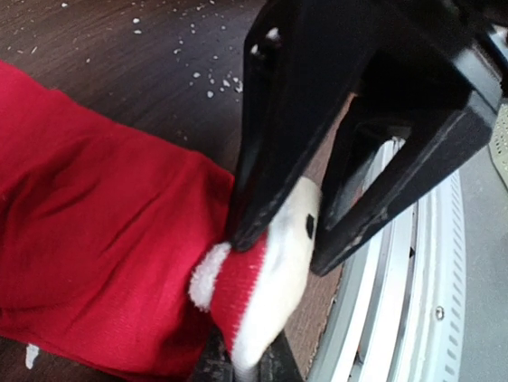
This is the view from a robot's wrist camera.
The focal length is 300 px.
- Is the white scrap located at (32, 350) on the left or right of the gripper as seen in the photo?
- Left.
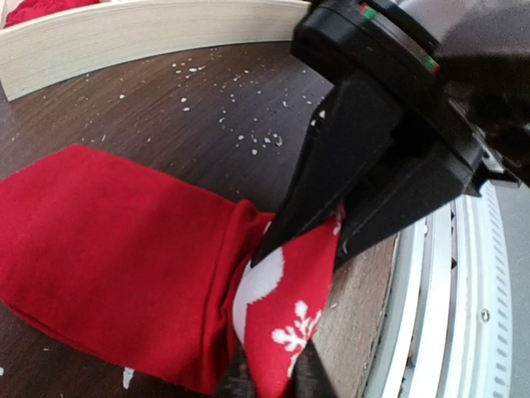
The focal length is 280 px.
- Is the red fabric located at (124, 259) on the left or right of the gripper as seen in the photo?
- Left.
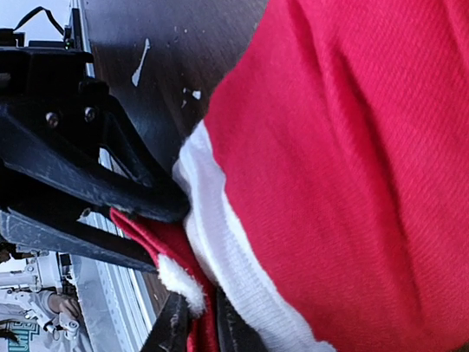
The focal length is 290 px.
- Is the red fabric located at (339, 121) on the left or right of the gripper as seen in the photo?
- Right.
